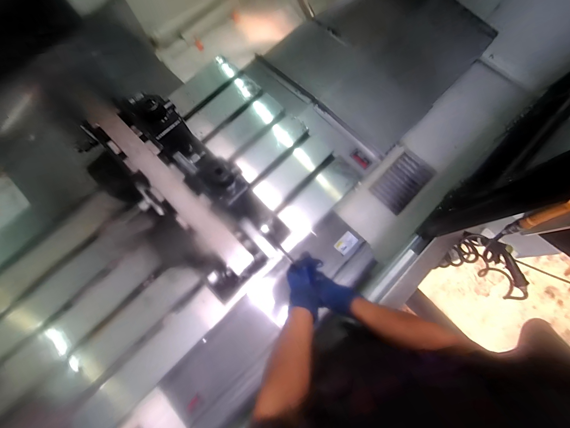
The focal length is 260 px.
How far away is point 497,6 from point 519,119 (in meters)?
0.60

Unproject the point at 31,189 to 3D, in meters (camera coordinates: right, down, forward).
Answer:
(-1.213, -0.115, 1.234)

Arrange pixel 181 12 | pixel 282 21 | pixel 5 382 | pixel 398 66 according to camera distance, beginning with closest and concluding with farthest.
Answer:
1. pixel 5 382
2. pixel 398 66
3. pixel 181 12
4. pixel 282 21

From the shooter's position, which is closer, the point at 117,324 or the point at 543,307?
the point at 117,324

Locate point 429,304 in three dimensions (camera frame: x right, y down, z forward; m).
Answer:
(0.831, 0.520, 1.485)

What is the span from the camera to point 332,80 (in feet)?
4.27

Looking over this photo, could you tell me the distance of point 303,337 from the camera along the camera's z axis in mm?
428

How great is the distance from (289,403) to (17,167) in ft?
5.17

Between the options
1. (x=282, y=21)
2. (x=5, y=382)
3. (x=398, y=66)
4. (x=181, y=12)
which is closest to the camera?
(x=5, y=382)

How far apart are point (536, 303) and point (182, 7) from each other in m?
2.69

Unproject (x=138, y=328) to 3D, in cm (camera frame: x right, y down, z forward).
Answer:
(-37.4, 29.1, 65.8)

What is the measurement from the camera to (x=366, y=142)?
1.45 m

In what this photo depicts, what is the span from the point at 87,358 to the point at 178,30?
5.446 feet

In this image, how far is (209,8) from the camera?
151.6 cm

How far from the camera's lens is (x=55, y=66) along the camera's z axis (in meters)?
1.24

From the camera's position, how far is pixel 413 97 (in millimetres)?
1193

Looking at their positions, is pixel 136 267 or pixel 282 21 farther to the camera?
pixel 282 21

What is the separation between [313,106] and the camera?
89.9cm

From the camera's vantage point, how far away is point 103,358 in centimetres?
63.1

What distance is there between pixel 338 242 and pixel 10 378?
3.333 ft

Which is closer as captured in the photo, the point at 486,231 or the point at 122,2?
the point at 486,231

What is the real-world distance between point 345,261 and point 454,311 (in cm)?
98.4

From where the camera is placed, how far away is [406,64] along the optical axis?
112.6 cm
